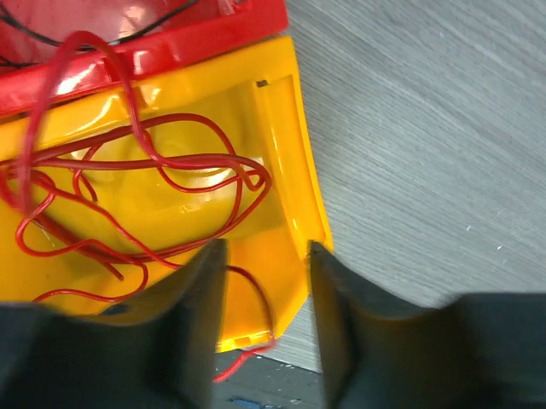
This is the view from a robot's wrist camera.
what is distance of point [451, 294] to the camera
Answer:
about 10.2 in
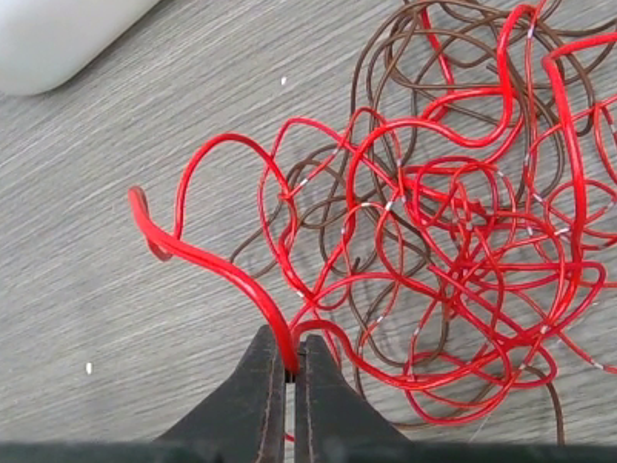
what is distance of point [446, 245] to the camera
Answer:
about 9.0 in
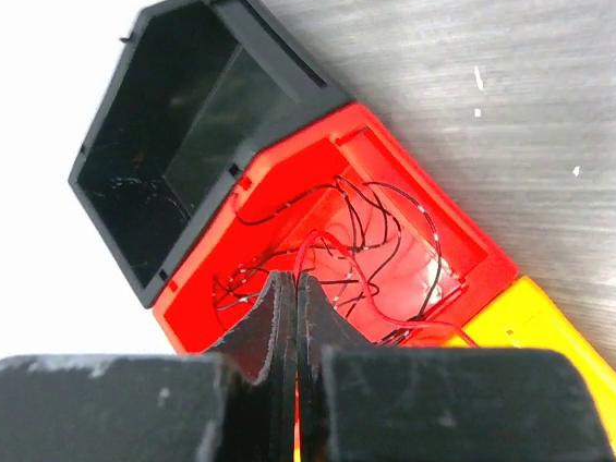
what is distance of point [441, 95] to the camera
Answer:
about 9.0 in
